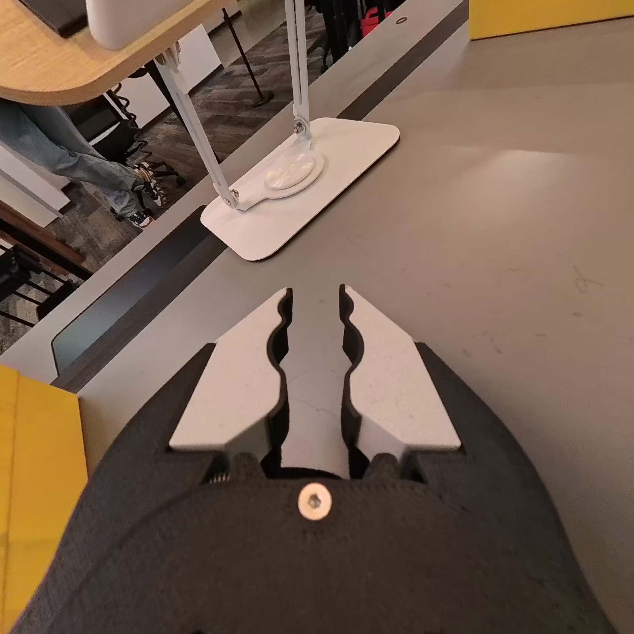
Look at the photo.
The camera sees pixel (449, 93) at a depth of 30 cm.
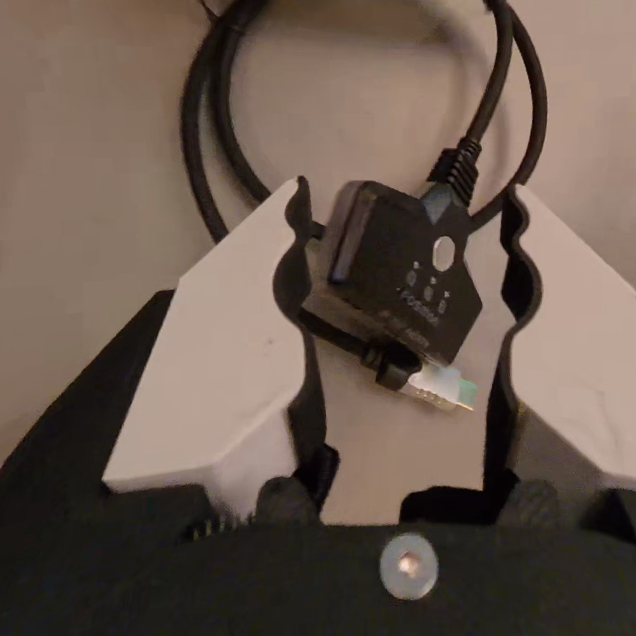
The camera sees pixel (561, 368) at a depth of 7 cm.
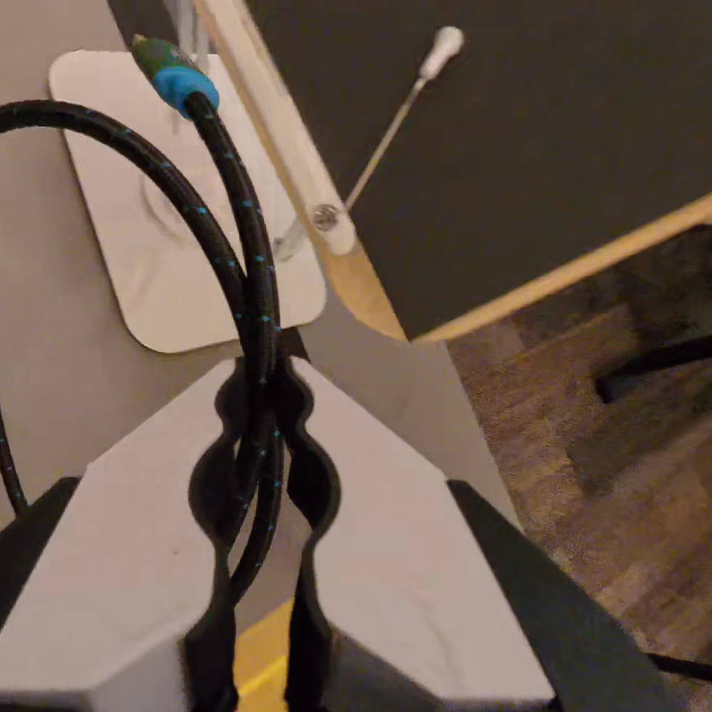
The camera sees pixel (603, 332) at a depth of 190 cm.
